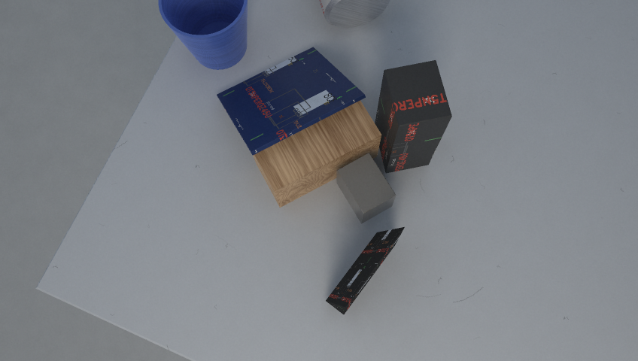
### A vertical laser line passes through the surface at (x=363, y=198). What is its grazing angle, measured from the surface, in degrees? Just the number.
90

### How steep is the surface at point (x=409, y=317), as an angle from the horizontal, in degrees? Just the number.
0

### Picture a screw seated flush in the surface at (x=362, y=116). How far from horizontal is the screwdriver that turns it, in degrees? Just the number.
90

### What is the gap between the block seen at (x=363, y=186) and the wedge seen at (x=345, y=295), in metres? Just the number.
0.015

